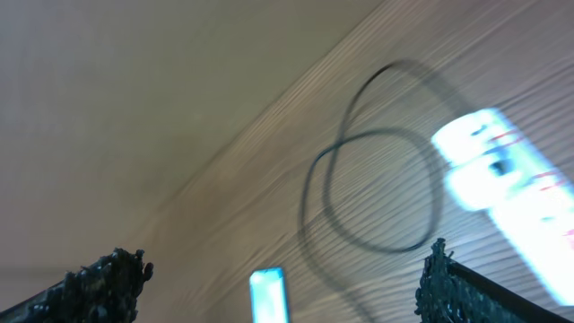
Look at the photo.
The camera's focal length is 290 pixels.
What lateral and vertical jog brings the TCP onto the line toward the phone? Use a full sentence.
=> The lateral and vertical move bringing the gripper in line with the phone is 1.0 in to the left and 14.0 in down.
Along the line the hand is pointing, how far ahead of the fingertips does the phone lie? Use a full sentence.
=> The approach-axis offset between the TCP and the phone is 10.5 in.
